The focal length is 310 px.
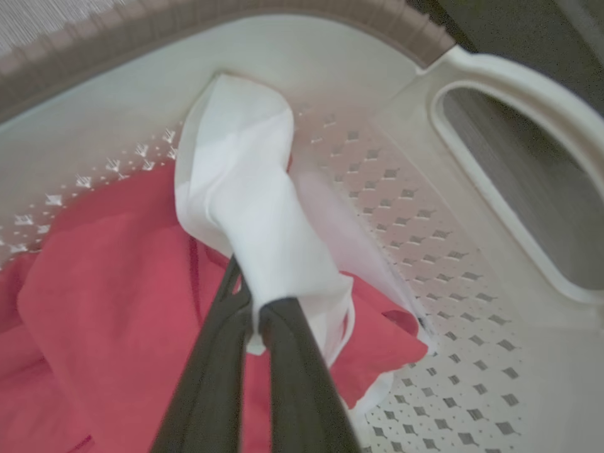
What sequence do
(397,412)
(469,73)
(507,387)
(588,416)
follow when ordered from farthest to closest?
(397,412), (507,387), (588,416), (469,73)

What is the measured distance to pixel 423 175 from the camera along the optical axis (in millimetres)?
148

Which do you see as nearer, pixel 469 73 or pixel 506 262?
pixel 469 73

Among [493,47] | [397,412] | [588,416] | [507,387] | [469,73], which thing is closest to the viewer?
[469,73]

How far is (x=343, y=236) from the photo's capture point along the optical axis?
200mm

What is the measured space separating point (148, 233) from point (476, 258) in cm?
15.4

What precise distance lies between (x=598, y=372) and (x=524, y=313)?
0.033m

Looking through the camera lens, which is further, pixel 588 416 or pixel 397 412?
pixel 397 412

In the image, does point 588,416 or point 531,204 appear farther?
point 531,204

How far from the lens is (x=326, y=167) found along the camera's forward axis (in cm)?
17.5

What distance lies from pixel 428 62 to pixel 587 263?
0.397 metres

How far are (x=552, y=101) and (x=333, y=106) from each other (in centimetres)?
7.6

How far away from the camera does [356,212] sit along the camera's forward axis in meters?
0.190

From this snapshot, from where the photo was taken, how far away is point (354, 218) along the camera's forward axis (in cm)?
19.4

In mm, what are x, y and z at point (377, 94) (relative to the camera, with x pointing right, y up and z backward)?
(30, 54, -128)

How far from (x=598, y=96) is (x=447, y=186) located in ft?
0.583

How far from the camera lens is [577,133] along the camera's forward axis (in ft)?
0.307

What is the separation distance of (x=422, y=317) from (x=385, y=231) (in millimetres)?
65

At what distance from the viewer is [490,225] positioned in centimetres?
14.4

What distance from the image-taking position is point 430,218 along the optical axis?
0.161 meters

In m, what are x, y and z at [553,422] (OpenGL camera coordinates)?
(0.110, -0.086, -0.144)

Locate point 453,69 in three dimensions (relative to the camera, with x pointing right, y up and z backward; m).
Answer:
(0.050, 0.052, -0.105)

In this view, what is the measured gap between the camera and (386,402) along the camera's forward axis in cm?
21.3
